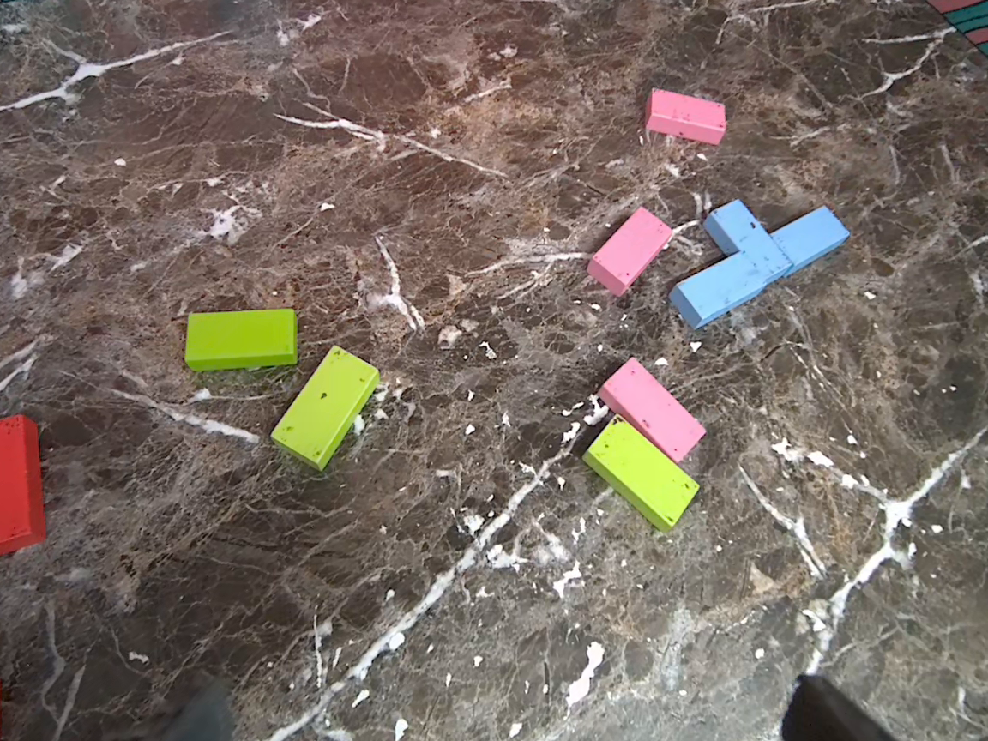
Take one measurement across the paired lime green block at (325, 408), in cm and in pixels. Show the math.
Real size ≈ 6.1 cm
Edge pixels: (294, 456), (359, 358)
Size in pixels = √((359 - 294)² + (456 - 358)²) = 118 px
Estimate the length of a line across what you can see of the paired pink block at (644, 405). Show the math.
Real size ≈ 6.1 cm
Edge pixels: (614, 375), (691, 450)
Size in pixels = √((691 - 614)² + (450 - 375)²) = 107 px
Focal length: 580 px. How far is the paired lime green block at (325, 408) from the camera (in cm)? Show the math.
Depth = focal length · real size / size in pixels = 580 · 6.1 / 118 = 30.0 cm
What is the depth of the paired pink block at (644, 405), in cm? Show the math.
Depth = focal length · real size / size in pixels = 580 · 6.1 / 107 = 33.1 cm
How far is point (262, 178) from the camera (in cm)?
39.2
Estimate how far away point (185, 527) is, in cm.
29.6
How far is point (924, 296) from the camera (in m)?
0.43
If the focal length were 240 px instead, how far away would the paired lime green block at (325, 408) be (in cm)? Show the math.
Depth = focal length · real size / size in pixels = 240 · 6.1 / 118 = 12.4 cm
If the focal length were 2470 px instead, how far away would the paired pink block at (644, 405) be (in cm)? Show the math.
Depth = focal length · real size / size in pixels = 2470 · 6.1 / 107 = 140.8 cm
